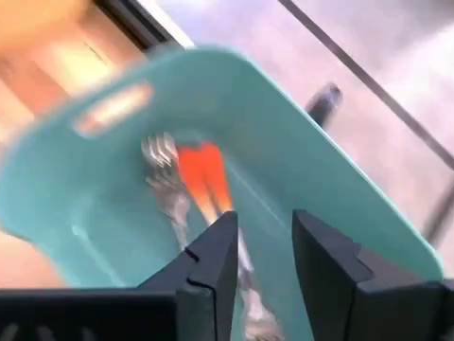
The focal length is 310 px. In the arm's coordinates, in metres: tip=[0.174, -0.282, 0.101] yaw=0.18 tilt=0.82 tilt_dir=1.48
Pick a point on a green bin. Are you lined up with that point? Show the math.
Green bin: pixel (325, 180)
Where the gripper would land if lowered straight down: (207, 262)
Error right in the image ≈ 0.061 m
Error up in the image ≈ 0.045 m
Image right, in the arm's axes = (cos(yaw), sin(yaw)) = (cos(0.18), sin(0.18)) = (0.984, 0.179)
Image up, in the arm's axes = (-sin(yaw), cos(yaw)) = (-0.179, 0.984)
Move = error right × image right + error up × image up = 0.061 × (0.984, 0.179) + 0.045 × (-0.179, 0.984) = (0.052, 0.055) m
Target = tip + move = (0.174, -0.282) + (0.052, 0.055) = (0.226, -0.227) m
Distance to move = √(0.052² + 0.055²) = 0.076 m
Lined up (within 0.02 m)? 0.076 ≥ 0.02, so no
